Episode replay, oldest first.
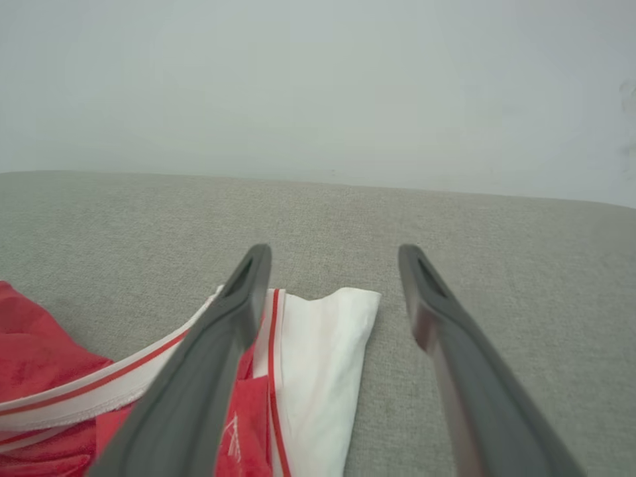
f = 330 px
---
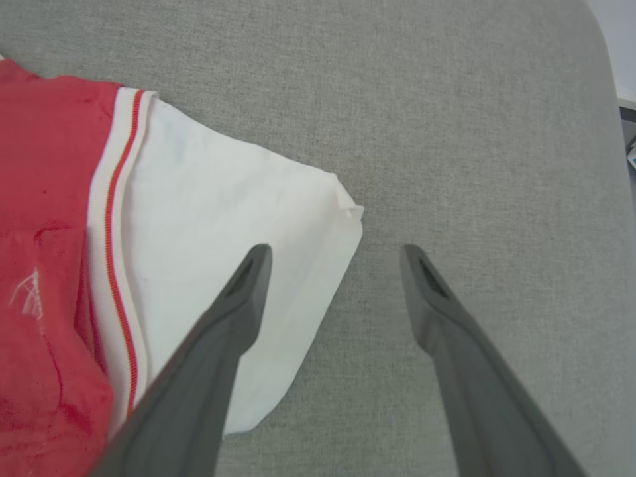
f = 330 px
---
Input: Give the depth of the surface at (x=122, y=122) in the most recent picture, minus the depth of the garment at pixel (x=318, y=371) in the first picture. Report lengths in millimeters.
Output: -35 millimetres
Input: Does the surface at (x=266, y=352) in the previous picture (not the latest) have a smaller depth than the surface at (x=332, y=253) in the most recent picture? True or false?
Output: false
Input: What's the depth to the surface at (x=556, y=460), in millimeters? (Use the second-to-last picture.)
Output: 50 millimetres
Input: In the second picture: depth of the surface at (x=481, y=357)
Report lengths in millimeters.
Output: 70 millimetres
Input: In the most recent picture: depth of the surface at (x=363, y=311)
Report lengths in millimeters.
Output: 172 millimetres
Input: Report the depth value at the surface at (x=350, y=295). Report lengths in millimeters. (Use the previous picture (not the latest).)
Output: 221 millimetres
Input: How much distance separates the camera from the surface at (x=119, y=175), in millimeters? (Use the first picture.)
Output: 503 millimetres
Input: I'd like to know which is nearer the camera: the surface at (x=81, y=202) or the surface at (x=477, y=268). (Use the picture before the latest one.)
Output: the surface at (x=477, y=268)
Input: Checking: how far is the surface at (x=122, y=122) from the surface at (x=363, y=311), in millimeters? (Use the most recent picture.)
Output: 153 millimetres
